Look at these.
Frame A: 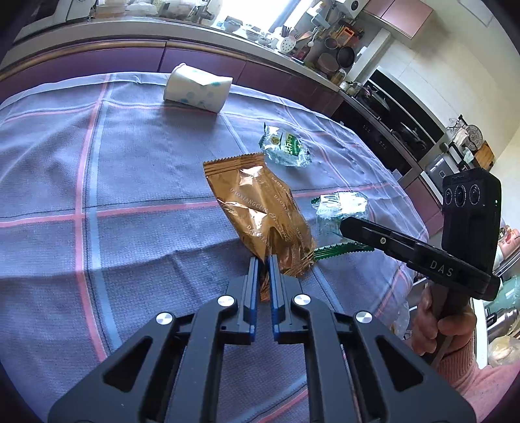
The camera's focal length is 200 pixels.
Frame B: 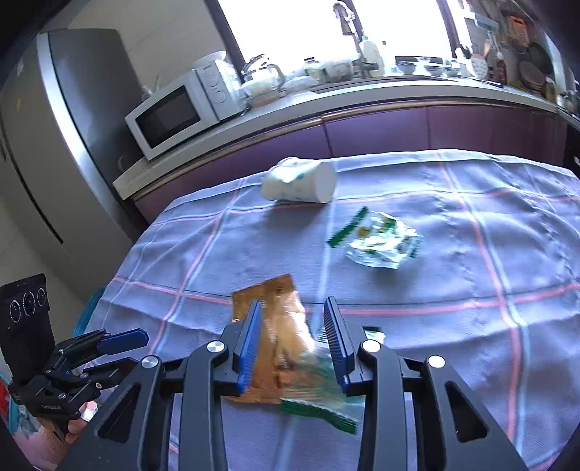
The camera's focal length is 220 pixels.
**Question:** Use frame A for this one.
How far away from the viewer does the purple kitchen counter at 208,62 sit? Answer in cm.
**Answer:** 51.5 centimetres

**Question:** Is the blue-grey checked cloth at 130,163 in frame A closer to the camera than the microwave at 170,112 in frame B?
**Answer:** Yes

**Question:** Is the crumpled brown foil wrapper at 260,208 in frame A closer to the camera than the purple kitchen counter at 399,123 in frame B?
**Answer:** Yes

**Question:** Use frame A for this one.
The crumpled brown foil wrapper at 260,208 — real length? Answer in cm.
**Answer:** 10.3 centimetres

